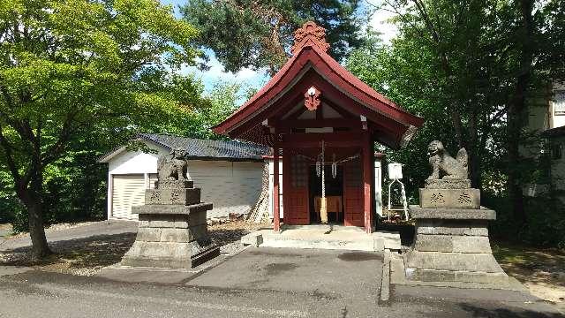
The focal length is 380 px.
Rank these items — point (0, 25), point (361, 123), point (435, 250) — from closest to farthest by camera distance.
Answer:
point (435, 250) → point (0, 25) → point (361, 123)

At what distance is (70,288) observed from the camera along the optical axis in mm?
6875

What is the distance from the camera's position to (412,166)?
67.6 feet

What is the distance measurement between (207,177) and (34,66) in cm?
1181

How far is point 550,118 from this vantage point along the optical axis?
67.7 feet

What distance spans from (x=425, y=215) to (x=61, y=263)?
8.67 metres

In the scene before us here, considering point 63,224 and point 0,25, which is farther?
point 63,224

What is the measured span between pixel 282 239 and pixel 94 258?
201 inches

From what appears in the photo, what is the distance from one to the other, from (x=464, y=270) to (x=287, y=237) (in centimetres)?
474

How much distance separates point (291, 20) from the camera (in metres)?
20.0

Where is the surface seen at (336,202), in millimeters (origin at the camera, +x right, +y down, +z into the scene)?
(1803, 1451, 12531)

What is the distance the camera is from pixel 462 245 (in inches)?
275

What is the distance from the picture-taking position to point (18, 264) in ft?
30.8

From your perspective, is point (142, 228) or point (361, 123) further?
point (361, 123)

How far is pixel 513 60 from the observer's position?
14.3 m

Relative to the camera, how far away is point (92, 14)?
820cm

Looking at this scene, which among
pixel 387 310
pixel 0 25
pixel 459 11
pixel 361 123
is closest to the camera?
pixel 387 310

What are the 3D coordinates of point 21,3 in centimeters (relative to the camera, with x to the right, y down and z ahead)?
(-552, -330, 798)

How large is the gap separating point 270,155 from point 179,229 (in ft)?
33.7

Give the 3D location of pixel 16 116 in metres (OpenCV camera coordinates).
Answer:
(-5.72, -0.92, 8.11)

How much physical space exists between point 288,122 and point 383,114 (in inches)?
122

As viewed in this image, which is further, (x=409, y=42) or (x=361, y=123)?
(x=409, y=42)

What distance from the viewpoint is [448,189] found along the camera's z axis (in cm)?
724
